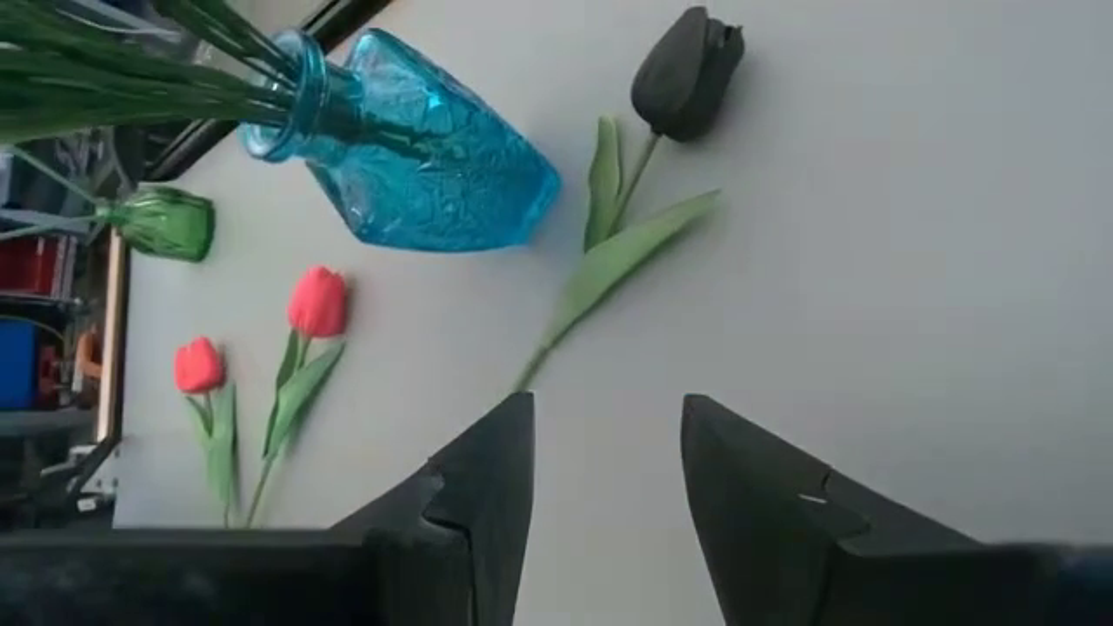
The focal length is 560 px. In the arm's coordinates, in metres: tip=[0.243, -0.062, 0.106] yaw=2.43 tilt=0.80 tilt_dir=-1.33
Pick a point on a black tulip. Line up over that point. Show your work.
Black tulip: pixel (686, 73)
Where the gripper would land: (798, 385)
Gap right in the image ≈ -0.030 m
Gap up in the image ≈ 0.115 m
Image right, in the arm's axes = (cos(yaw), sin(yaw)) = (cos(2.43), sin(2.43)) = (-0.757, 0.653)
Image up, in the arm's axes = (-sin(yaw), cos(yaw)) = (-0.653, -0.757)
Move = gap right × image right + gap up × image up = -0.030 × (-0.757, 0.653) + 0.115 × (-0.653, -0.757) = (-0.052, -0.107) m
Target = tip + move = (0.243, -0.062) + (-0.052, -0.107) = (0.191, -0.169) m
Distance to move = √((-0.052)² + (-0.107)²) = 0.119 m
Lined up to begin with (within 0.02 m)? 0.119 ≥ 0.02, so no
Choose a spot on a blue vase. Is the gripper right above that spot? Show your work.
Blue vase: pixel (426, 155)
Where the gripper would land: (798, 385)
Gap right in the image ≈ -0.108 m
Gap up in the image ≈ 0.085 m
Image right, in the arm's axes = (cos(yaw), sin(yaw)) = (cos(2.43), sin(2.43)) = (-0.757, 0.653)
Image up, in the arm's axes = (-sin(yaw), cos(yaw)) = (-0.653, -0.757)
Move = gap right × image right + gap up × image up = -0.108 × (-0.757, 0.653) + 0.085 × (-0.653, -0.757) = (0.026, -0.135) m
Target = tip + move = (0.243, -0.062) + (0.026, -0.135) = (0.269, -0.197) m
Distance to move = √(0.026² + (-0.135)²) = 0.137 m
Lined up (within 0.02 m)? 0.137 ≥ 0.02, so no
